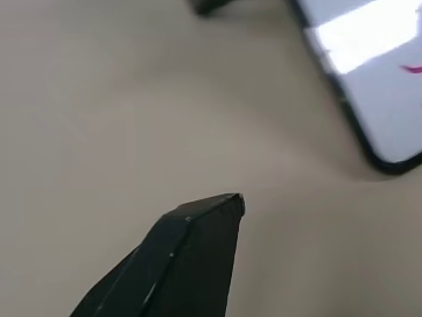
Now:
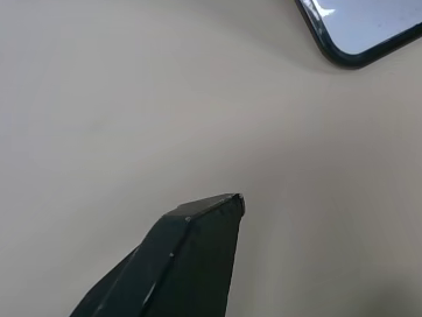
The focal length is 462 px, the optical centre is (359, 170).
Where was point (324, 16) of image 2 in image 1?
[368, 122]
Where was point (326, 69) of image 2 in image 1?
[368, 171]
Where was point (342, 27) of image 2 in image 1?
[384, 132]
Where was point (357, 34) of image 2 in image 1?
[399, 138]
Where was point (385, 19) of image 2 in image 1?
out of view
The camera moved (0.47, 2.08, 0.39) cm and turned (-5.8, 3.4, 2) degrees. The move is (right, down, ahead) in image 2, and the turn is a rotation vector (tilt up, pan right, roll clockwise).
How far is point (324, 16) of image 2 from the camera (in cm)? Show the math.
In image 1: (368, 122)
Lens distortion: small
Corrected for the turn = (368, 122) rotated by (5.8, -3.4, -2) degrees = (338, 74)
Disparity in y = 74 − 16 = 58 px
Pixels from centre = 74 − 170 = -96 px
Depth = (focal length × move down − pixels from centre × move ahead) / disparity = (462 × 2.08 − (-96) × 0.39) / 58 = (960.96 − (-37.44)) / 58 = 998.4 / 58 = 17.2 cm
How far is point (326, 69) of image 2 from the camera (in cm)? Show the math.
In image 1: (368, 171)
Lens distortion: small
Corrected for the turn = (368, 171) rotated by (5.8, -3.4, -2) degrees = (340, 124)
Disparity in y = 124 − 69 = 55 px
Pixels from centre = 124 − 170 = -46 px
Depth = (focal length × move down − pixels from centre × move ahead) / disparity = (462 × 2.08 − (-46) × 0.39) / 55 = (960.96 − (-17.94)) / 55 = 978.9 / 55 = 17.8 cm
